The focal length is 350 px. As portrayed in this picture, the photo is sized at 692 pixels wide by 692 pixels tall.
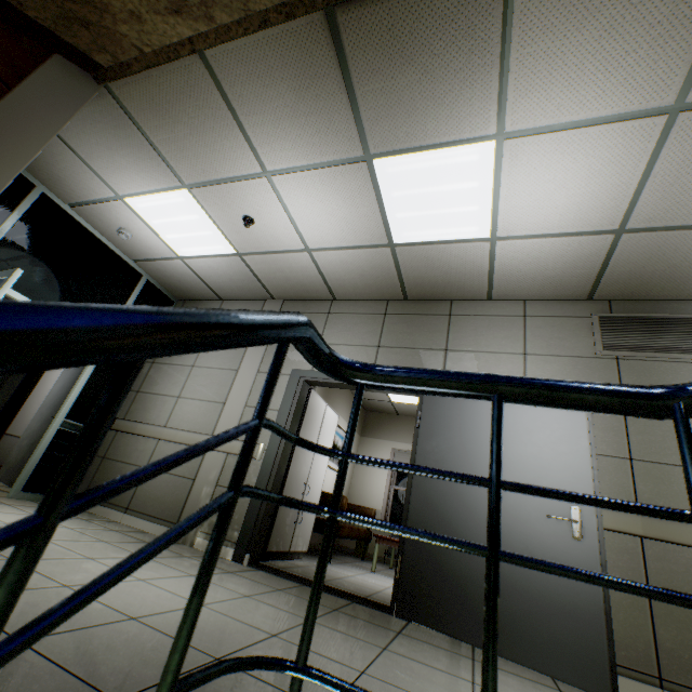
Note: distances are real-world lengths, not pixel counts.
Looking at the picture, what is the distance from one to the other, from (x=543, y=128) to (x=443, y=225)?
3.51 ft

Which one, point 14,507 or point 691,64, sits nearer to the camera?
point 691,64

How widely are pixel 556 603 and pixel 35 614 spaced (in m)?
2.95

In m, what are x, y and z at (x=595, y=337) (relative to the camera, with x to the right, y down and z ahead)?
(2.56, -0.08, 3.55)

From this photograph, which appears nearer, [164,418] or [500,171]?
[500,171]

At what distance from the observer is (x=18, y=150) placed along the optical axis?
2309mm

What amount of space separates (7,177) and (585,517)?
15.1 feet

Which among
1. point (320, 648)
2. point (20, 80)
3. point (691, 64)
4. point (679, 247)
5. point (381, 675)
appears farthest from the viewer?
point (679, 247)

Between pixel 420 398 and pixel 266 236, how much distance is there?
2549 mm

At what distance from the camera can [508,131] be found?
97.0 inches

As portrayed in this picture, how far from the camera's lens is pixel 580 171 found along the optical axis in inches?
102

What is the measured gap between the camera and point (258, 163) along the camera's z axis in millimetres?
3176

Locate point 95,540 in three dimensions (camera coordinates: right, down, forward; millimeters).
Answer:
(-2151, 1667, 2973)

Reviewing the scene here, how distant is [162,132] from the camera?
3.10 meters

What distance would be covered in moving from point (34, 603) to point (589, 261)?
14.9 ft

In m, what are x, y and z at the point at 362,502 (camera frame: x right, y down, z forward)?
(0.40, 3.71, 8.21)

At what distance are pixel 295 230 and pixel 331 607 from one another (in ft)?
11.6

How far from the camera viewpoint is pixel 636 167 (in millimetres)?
2486

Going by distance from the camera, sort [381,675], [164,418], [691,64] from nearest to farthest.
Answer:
1. [381,675]
2. [691,64]
3. [164,418]

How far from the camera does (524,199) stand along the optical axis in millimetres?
2898

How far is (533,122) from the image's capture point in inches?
93.8

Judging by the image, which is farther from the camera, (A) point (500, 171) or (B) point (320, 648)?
(A) point (500, 171)

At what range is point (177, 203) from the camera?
12.7 feet
